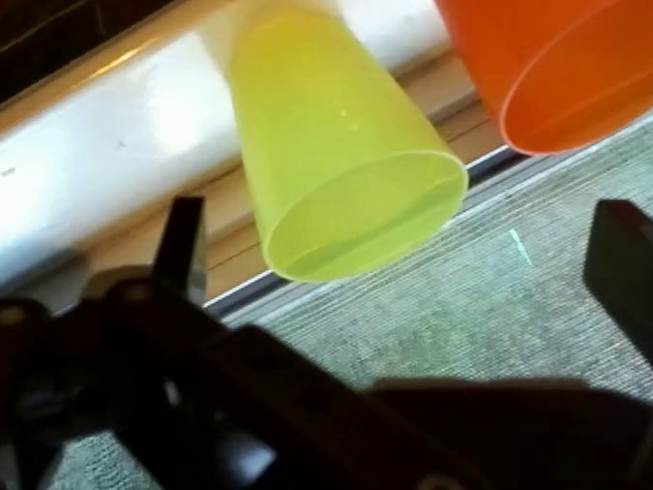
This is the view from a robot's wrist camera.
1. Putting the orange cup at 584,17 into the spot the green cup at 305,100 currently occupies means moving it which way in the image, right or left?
Left
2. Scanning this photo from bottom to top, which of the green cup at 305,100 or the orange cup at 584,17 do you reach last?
The orange cup
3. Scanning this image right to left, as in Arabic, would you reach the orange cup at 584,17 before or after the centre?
Before
